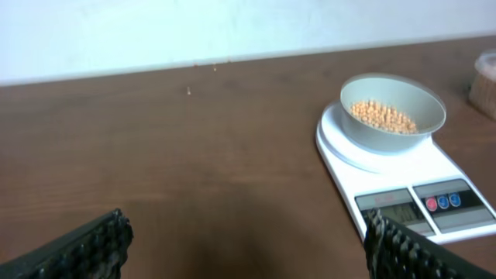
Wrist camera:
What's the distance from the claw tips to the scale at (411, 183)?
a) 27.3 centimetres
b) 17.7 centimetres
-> a
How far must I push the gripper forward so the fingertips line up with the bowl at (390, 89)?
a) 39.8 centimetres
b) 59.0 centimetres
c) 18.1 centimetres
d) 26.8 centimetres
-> d
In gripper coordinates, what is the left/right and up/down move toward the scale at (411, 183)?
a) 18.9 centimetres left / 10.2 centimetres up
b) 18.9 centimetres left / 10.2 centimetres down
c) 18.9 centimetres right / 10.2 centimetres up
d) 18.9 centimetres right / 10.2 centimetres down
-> d
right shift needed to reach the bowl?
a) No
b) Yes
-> b
